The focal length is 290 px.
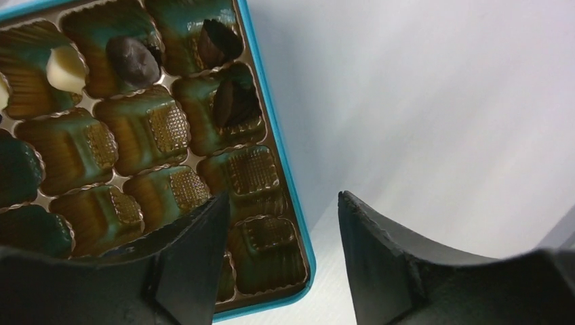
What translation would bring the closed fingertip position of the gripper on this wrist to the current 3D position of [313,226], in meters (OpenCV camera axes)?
(0.022, 0.030, 0.068)

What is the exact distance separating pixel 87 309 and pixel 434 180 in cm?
21.7

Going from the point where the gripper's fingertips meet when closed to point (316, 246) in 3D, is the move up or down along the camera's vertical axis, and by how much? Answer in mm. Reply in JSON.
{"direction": "down", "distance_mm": 46}

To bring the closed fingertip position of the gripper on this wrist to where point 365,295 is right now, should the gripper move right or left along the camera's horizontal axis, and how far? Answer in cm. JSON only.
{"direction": "right", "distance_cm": 2.8}

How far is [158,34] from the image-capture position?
15.8 cm

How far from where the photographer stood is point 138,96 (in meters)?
0.17

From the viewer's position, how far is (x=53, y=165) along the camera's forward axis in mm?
184

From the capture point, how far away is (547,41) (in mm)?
195

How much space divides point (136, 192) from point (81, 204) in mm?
39

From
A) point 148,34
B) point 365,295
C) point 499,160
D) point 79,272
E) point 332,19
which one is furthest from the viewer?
point 499,160

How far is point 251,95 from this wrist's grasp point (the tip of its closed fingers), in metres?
0.06

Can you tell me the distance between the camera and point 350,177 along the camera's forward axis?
0.21m

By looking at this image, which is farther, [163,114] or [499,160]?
[499,160]

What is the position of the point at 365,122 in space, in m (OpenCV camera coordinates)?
(0.055, -0.029, 0.203)

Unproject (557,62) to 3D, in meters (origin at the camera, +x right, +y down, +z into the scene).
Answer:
(0.184, -0.069, 0.198)

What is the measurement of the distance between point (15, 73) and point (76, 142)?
4.5cm

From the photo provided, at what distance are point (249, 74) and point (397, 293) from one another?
5.34 inches

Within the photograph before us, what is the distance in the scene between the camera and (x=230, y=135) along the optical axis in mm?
180

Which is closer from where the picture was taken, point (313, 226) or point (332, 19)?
point (332, 19)

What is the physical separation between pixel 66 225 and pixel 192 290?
6.31 inches

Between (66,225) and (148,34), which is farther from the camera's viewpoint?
(66,225)

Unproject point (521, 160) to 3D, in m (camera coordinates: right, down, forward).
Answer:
(0.171, -0.003, 0.211)

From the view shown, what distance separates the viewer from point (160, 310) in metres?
0.07

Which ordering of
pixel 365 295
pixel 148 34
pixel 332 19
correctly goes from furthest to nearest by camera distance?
1. pixel 332 19
2. pixel 148 34
3. pixel 365 295

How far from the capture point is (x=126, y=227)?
20.3cm

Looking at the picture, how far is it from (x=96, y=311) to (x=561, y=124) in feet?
0.92

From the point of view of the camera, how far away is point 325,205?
0.705 ft
